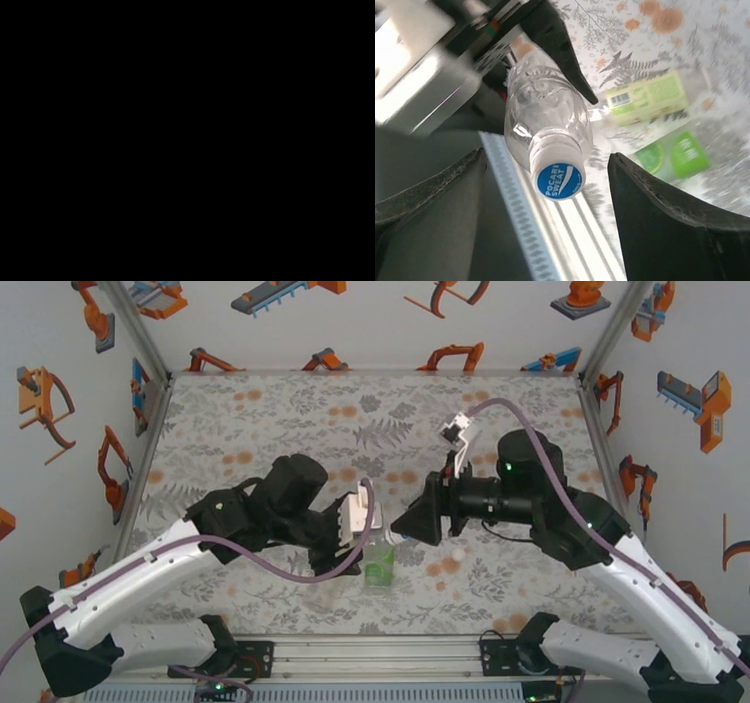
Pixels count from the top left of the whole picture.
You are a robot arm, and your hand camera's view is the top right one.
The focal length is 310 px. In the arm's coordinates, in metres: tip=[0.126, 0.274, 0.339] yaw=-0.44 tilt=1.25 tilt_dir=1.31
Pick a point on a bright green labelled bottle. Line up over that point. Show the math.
Bright green labelled bottle: at (677, 154)
Where the gripper would land: (560, 163)
Error right in the picture ≈ 0.029 m
Error up in the picture ≈ 0.051 m
Picture right, in the arm's axes = (cos(yaw), sin(yaw)) = (cos(-0.44), sin(-0.44)) = (0.905, -0.426)
Picture up, in the arm's axes = (-sin(yaw), cos(yaw)) = (0.426, 0.905)
Move = error right * picture right + error up * picture up = 0.029 * (0.905, -0.426) + 0.051 * (0.426, 0.905) = (0.048, 0.034) m
New position = tip + move = (0.126, 0.274) + (0.048, 0.034) = (0.174, 0.308) m
Length of the move = sqrt(0.048^2 + 0.034^2) = 0.059 m
Lined up before the move (within 0.02 m)? 0.059 >= 0.02, so no
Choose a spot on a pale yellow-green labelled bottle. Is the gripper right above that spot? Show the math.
Pale yellow-green labelled bottle: at (647, 97)
Where the gripper would land: (560, 163)
Error right in the picture ≈ 0.004 m
Error up in the picture ≈ 0.131 m
Picture right, in the arm's axes = (cos(yaw), sin(yaw)) = (cos(-0.44), sin(-0.44)) = (0.905, -0.426)
Picture up, in the arm's axes = (-sin(yaw), cos(yaw)) = (0.426, 0.905)
Move = error right * picture right + error up * picture up = 0.004 * (0.905, -0.426) + 0.131 * (0.426, 0.905) = (0.059, 0.117) m
New position = tip + move = (0.126, 0.274) + (0.059, 0.117) = (0.185, 0.391) m
Length of the move = sqrt(0.059^2 + 0.117^2) = 0.131 m
Lined up (within 0.02 m)? 0.131 >= 0.02, so no
